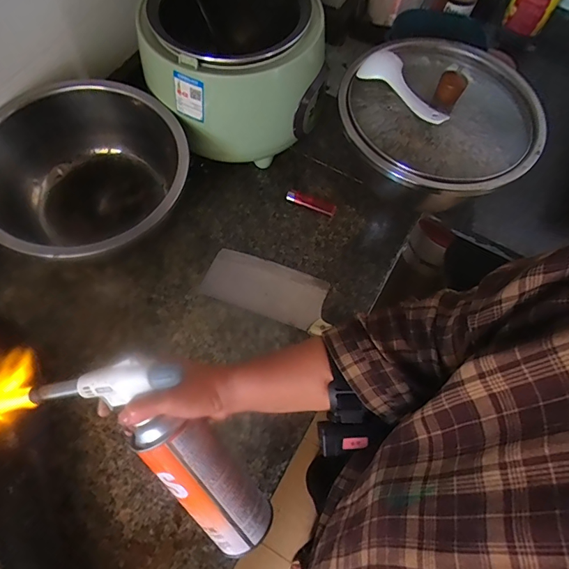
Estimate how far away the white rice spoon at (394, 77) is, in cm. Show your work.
Opposite edges: (362, 61), (449, 118)
Actual span across the line of sight ≈ 15.7 cm
Span in the image = √((449 - 362)² + (118 - 61)²) = 104 px
Focal length ≈ 410 px
Depth = focal length × actual span / span in the image = 410 × 15.7 / 104 = 61.9 cm
